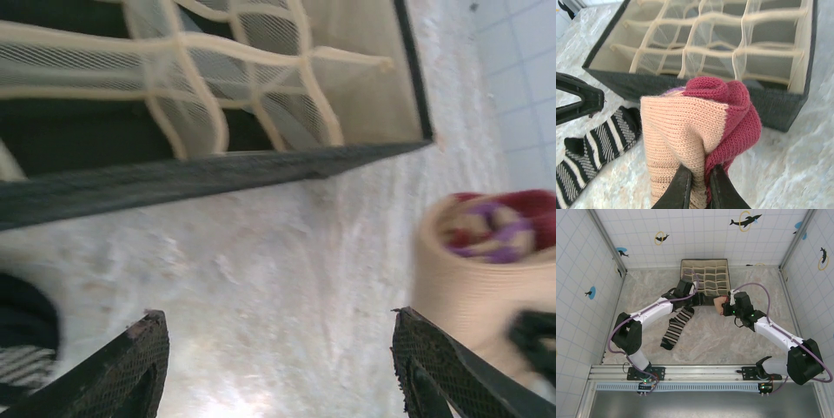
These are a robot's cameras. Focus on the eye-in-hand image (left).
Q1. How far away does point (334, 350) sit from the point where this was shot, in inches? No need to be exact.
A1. 11

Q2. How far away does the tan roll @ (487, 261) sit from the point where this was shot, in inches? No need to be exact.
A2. 5

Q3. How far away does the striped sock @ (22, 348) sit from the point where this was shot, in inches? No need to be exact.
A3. 7

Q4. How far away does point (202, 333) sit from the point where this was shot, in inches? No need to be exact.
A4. 9

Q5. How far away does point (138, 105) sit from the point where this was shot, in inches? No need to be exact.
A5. 8

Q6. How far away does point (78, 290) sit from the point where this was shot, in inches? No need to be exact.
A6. 8

